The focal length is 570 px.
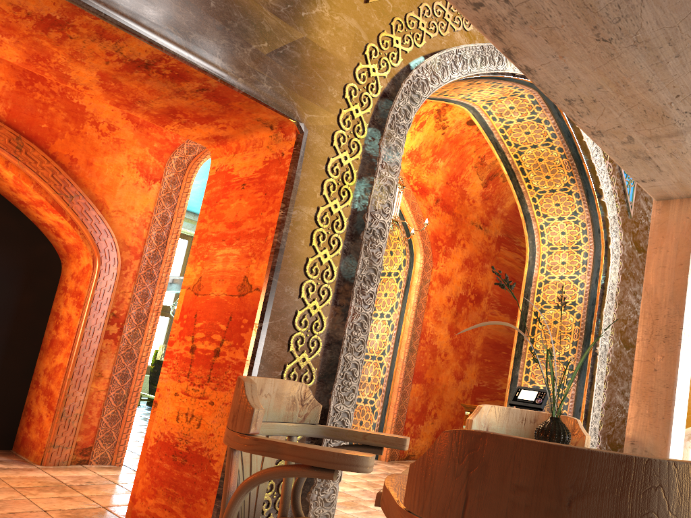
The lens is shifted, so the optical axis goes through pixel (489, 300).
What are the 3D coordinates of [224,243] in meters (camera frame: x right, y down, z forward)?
(-1.77, -0.38, 3.91)

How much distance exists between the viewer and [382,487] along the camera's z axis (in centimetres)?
655

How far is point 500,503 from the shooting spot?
0.93m

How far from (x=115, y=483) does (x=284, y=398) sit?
12.7 ft

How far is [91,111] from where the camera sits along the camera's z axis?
547cm

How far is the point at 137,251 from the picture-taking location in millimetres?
5837

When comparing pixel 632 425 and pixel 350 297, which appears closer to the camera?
pixel 632 425

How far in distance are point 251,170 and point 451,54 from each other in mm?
1815

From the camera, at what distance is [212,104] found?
3528 millimetres

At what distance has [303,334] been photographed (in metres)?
3.68

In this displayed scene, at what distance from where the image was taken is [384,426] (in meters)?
8.68

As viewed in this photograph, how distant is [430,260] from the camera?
926 cm

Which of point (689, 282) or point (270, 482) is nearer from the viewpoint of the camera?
point (689, 282)

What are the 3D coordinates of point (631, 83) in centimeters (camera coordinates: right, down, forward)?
(55, -83, 219)

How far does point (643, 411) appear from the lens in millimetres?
3132

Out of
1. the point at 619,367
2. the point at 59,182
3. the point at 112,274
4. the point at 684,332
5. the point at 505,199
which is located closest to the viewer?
the point at 684,332

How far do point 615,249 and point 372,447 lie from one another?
17.5 feet

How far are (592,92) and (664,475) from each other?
5.80 feet

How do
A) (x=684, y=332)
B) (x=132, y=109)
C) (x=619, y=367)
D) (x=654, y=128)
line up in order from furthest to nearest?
(x=619, y=367)
(x=132, y=109)
(x=684, y=332)
(x=654, y=128)

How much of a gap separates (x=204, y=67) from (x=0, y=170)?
3.35 m

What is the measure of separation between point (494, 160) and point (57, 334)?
653 cm

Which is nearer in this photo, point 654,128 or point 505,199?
point 654,128

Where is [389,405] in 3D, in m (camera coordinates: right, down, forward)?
(-1.40, 1.60, 8.71)
